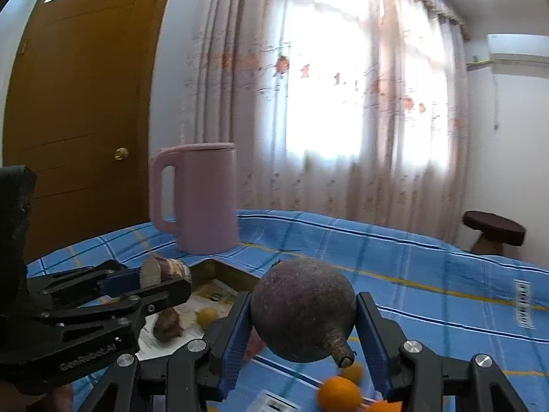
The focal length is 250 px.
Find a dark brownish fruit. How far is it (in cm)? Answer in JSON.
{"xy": [303, 313], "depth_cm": 9.2}
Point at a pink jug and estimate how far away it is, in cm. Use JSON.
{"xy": [205, 225], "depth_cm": 45.6}
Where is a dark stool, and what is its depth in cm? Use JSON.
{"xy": [498, 230], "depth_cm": 148.2}
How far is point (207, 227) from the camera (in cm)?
45.9
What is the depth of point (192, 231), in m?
0.452
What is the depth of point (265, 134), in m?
1.089
